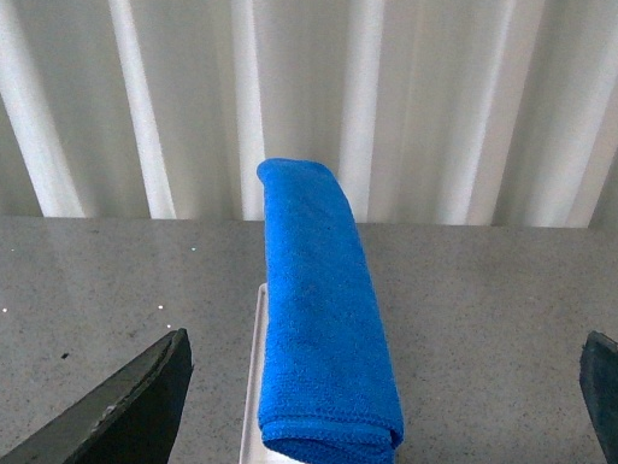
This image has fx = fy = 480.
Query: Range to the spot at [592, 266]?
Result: 0.637 metres
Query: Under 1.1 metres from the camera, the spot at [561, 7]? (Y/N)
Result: Y
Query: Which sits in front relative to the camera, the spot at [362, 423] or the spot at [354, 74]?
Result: the spot at [362, 423]
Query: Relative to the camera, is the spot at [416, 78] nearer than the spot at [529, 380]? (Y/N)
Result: N
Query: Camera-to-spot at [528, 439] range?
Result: 0.391 metres
